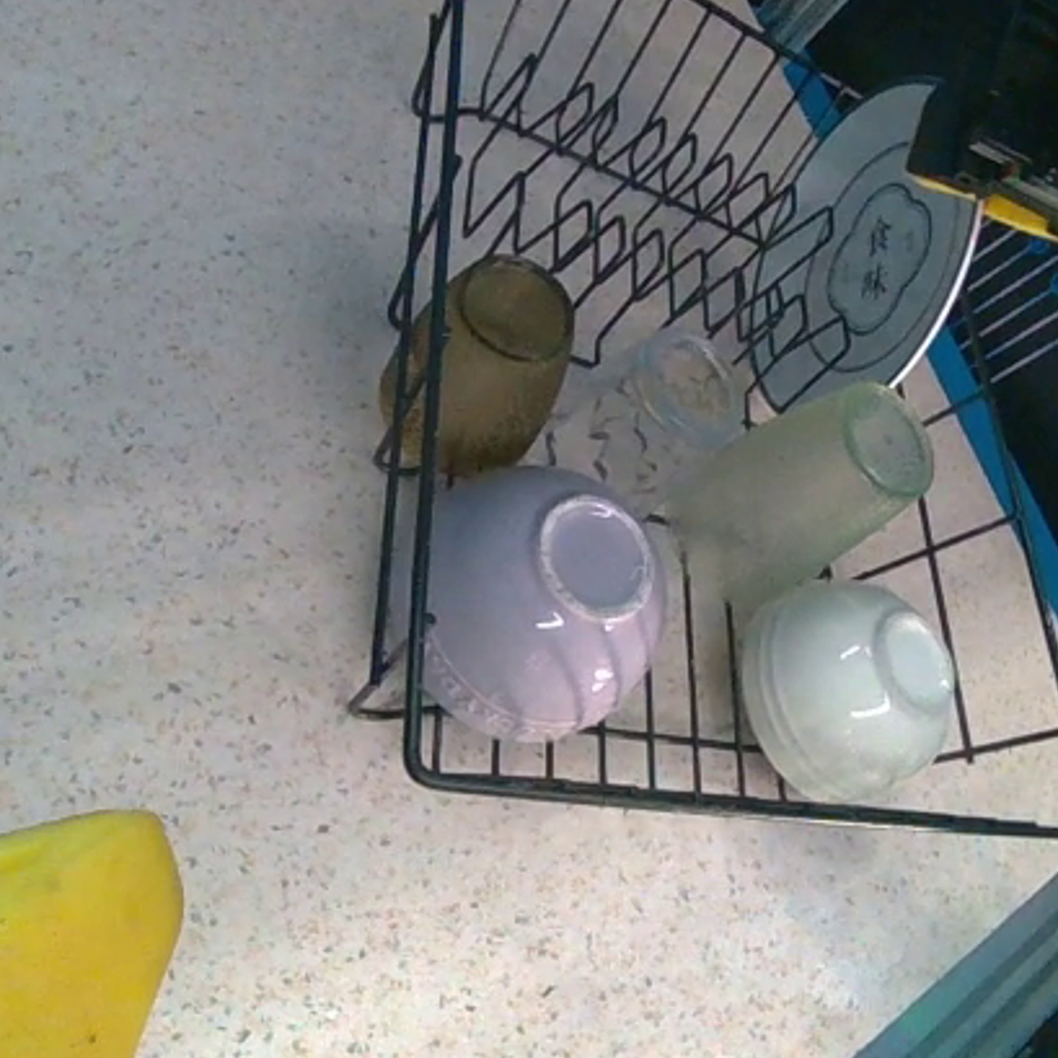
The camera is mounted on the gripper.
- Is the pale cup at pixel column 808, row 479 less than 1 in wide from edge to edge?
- No.
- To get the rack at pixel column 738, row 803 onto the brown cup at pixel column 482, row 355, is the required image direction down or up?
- Up.
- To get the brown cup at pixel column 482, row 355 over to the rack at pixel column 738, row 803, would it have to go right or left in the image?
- Right.
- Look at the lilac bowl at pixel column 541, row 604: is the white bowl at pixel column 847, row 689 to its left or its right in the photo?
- Right.
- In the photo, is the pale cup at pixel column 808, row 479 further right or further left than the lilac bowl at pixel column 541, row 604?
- Right.
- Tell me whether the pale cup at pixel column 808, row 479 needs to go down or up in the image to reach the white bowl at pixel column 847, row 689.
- Down.
